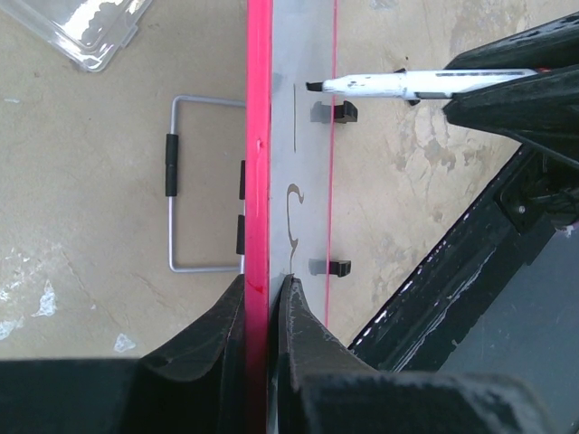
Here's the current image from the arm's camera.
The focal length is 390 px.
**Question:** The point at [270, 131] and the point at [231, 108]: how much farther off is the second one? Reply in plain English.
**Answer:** From the camera, the point at [231, 108] is more distant than the point at [270, 131] by 24.9 centimeters.

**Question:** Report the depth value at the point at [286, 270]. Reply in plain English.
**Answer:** Relative to the camera, the point at [286, 270] sits at a depth of 13.1 centimeters.

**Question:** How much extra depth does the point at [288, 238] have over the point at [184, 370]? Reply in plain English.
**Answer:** Along the optical axis, the point at [288, 238] lies beyond the point at [184, 370] by 6.8 centimeters.

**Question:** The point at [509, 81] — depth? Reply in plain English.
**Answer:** The distance between the lens and the point at [509, 81] is 12.5 centimeters.

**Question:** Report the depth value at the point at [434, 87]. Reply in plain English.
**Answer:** The distance from the camera to the point at [434, 87] is 13.3 centimeters.

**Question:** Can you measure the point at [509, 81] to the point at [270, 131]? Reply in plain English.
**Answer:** The point at [509, 81] and the point at [270, 131] are 8.3 centimeters apart.

